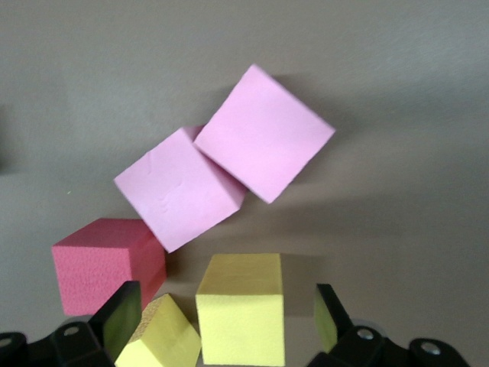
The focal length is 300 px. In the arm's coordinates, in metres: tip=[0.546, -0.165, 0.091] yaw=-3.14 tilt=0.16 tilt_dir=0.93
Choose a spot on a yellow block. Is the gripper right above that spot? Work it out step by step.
Yellow block: at (241, 306)
Going straight down, the gripper lands at: (246, 233)
Gap right in the image ≈ 0.002 m
Gap up in the image ≈ -0.029 m
Image right, in the arm's axes = (cos(yaw), sin(yaw)) = (cos(-3.14), sin(-3.14)) = (-1.000, -0.002)
Image up, in the arm's axes = (-sin(yaw), cos(yaw)) = (0.002, -1.000)
Move = gap right * image right + gap up * image up = 0.002 * (-1.000, -0.002) + (-0.029) * (0.002, -1.000) = (-0.002, 0.029) m
Goal = tip + move = (0.546, -0.165) + (-0.002, 0.029) = (0.544, -0.136) m
Length of the move = sqrt((-0.002)^2 + 0.029^2) = 0.029 m
Lined up (within 0.02 m)? 0.029 >= 0.02, so no
